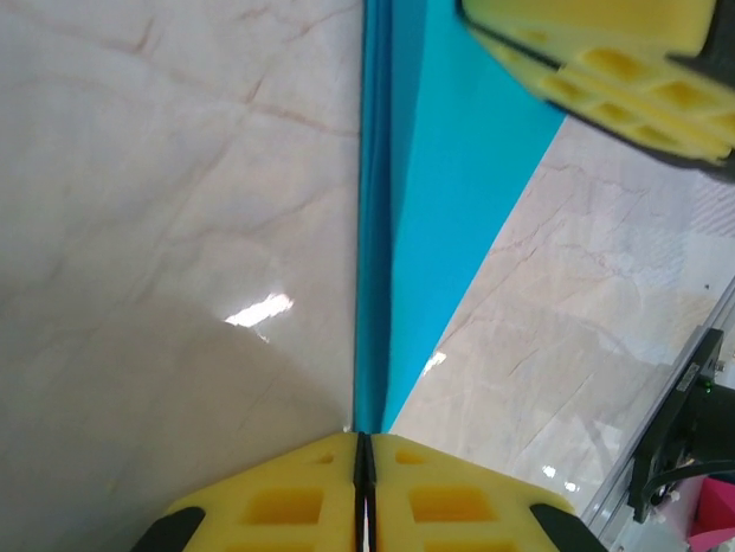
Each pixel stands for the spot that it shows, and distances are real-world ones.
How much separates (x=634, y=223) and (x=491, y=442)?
11.8 cm

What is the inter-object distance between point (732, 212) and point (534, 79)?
0.365 metres

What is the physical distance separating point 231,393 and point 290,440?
1.7 cm

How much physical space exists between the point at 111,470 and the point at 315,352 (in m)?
0.035

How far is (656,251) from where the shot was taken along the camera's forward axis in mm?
230

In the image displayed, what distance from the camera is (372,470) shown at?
0.242ft

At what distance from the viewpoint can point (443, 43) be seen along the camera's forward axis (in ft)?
0.283

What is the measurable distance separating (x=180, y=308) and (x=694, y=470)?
37.3 centimetres

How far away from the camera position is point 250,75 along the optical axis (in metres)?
0.062

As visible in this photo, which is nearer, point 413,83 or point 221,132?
point 221,132

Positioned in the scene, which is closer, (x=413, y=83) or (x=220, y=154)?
(x=220, y=154)

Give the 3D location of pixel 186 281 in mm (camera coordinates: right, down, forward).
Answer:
(-24, 1, 62)

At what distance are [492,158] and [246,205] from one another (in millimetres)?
64

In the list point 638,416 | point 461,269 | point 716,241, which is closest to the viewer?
point 461,269

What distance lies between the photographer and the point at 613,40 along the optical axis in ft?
0.225

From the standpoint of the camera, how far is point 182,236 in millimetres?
60

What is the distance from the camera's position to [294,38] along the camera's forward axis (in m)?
0.065

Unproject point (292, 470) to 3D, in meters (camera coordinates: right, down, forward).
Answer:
(-0.012, 0.031, 0.073)

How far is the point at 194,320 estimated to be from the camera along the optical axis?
64mm

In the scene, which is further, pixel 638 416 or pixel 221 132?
pixel 638 416

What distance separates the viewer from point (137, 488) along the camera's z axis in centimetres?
6.3

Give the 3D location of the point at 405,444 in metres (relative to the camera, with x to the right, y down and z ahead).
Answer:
(0.007, 0.030, 0.082)

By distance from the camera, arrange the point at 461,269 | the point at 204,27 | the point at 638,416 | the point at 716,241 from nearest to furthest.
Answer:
the point at 204,27, the point at 461,269, the point at 638,416, the point at 716,241
